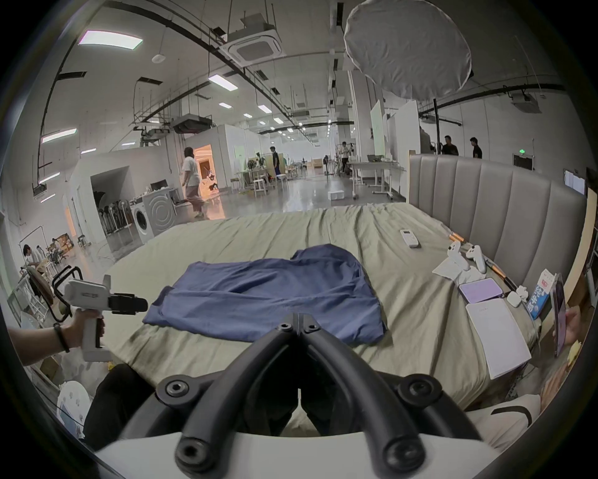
1. How big is the depth gap between the spot at x=379, y=192 and the spot at x=341, y=333?
a. 499 centimeters
b. 336 centimeters
b
2. From this vantage point, how far off is the spot at x=353, y=195?
a. 706 centimeters
b. 336 centimeters
b
3. What depth does the camera see the spot at x=177, y=206 at?
a. 377 centimeters
b. 599 centimeters
b
4. Which is closer: the spot at x=186, y=108, the spot at x=396, y=161?
a. the spot at x=396, y=161
b. the spot at x=186, y=108
a
5. Give an estimate of the distance between the spot at x=379, y=192 and the spot at x=341, y=333.
a. 865 centimeters
b. 1881 centimeters
c. 398 centimeters
c
6. i need the depth for the spot at x=436, y=342
a. 4 centimeters
b. 24 centimeters
c. 8 centimeters
d. 13 centimeters
b
